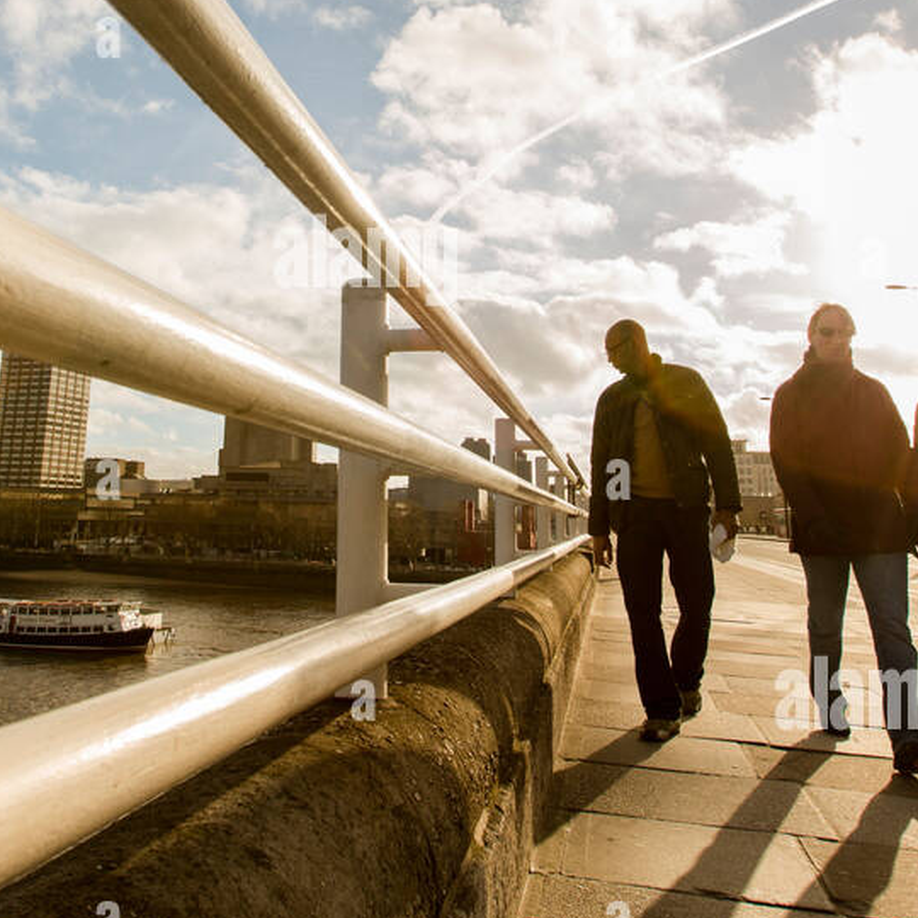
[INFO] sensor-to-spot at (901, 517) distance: 14.9 ft
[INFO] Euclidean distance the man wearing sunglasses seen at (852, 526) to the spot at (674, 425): 2.5 ft
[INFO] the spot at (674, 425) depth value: 16.1 ft
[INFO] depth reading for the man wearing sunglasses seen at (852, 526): 14.9 ft
